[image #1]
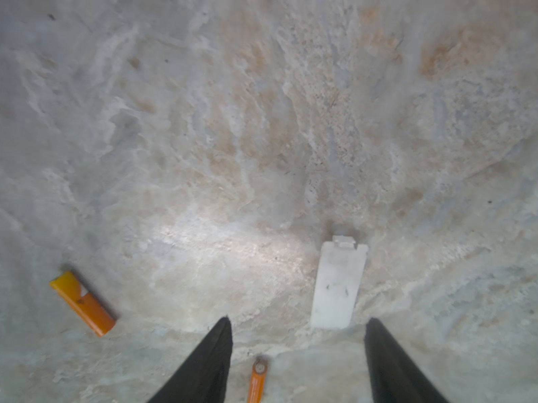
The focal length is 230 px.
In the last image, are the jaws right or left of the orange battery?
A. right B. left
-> A. right
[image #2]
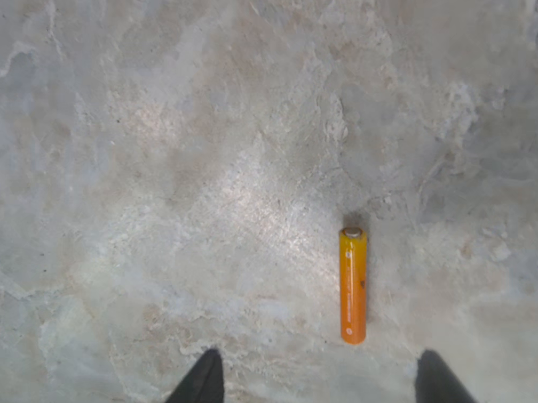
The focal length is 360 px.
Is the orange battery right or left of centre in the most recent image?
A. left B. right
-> B. right
